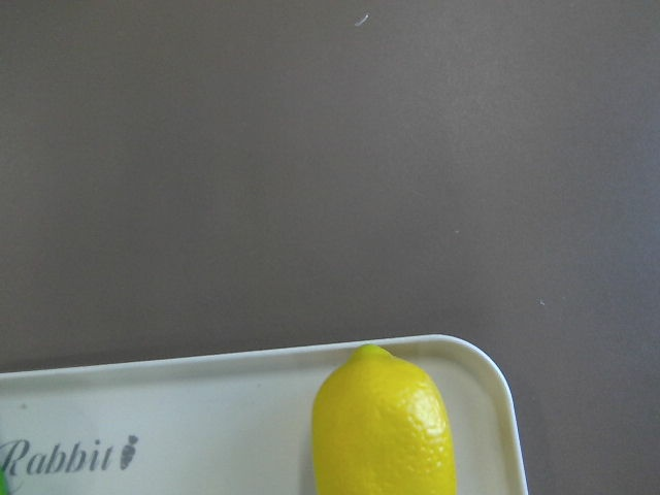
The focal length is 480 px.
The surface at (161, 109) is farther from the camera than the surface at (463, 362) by 0.05m.
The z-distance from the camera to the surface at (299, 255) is 0.27m.
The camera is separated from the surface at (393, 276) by 0.26m.
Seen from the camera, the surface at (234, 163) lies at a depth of 0.29m.
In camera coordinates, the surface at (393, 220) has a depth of 0.27m.
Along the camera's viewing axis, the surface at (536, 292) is 0.25m out.
